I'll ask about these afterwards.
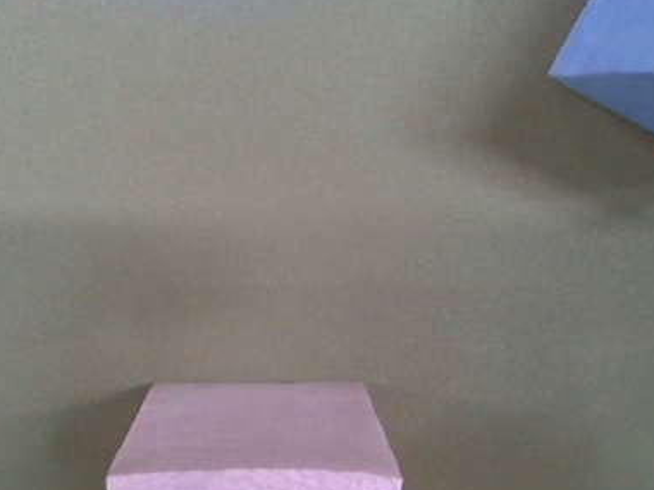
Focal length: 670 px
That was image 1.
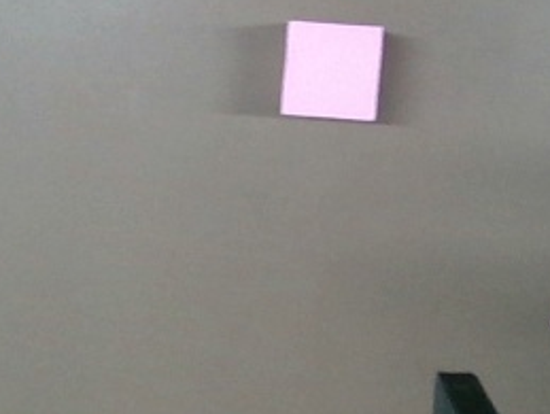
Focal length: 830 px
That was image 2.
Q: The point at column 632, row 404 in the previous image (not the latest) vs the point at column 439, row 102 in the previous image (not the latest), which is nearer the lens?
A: point at column 439, row 102 in the previous image (not the latest)
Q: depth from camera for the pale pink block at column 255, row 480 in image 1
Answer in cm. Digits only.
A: 12.3
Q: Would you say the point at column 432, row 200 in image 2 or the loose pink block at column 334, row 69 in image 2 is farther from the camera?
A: point at column 432, row 200 in image 2
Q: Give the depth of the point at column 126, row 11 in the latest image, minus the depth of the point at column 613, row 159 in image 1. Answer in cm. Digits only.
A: 39.4
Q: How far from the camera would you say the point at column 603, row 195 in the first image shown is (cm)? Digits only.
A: 18.5
